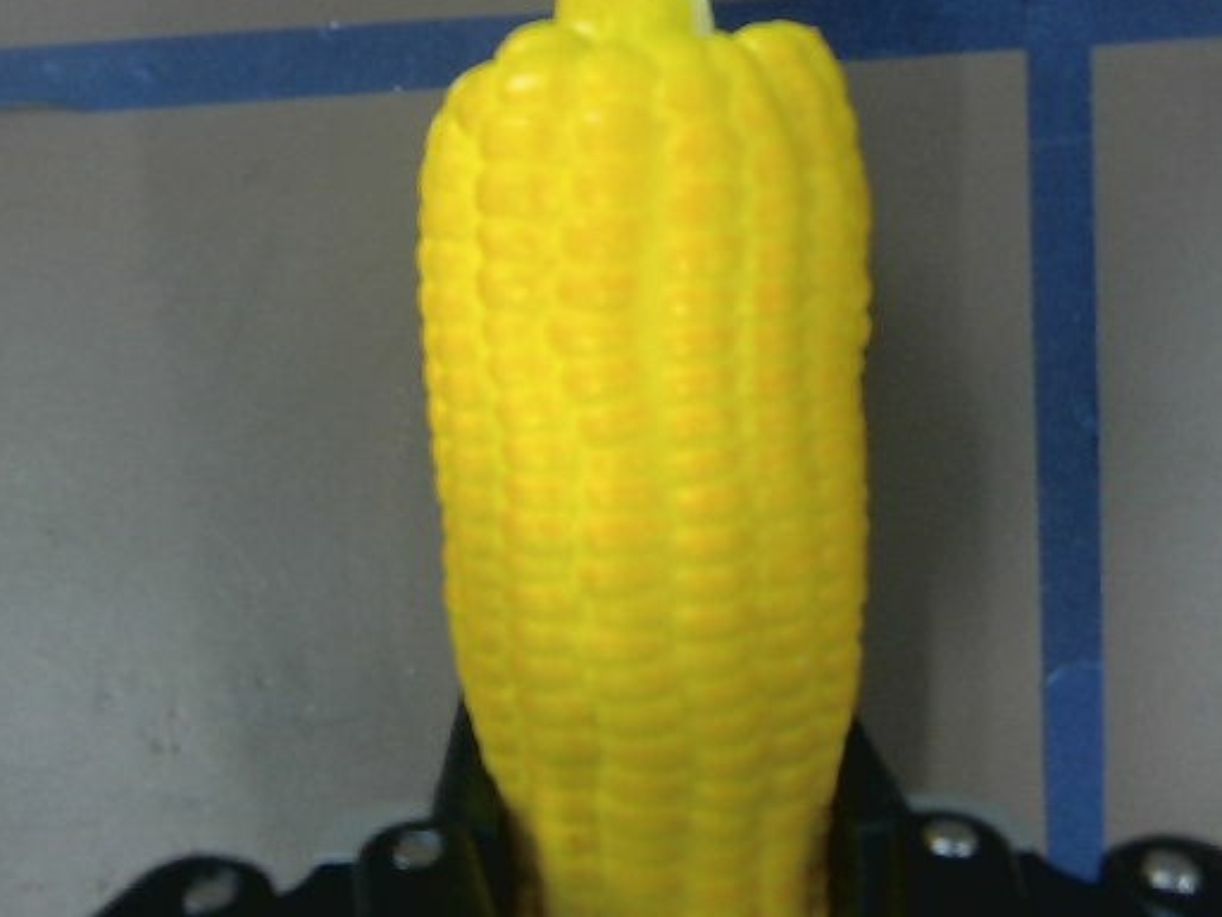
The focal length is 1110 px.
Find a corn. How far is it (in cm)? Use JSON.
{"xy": [644, 196], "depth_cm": 10.9}
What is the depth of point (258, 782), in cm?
17.3
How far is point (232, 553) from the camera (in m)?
0.17
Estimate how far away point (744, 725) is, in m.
0.12
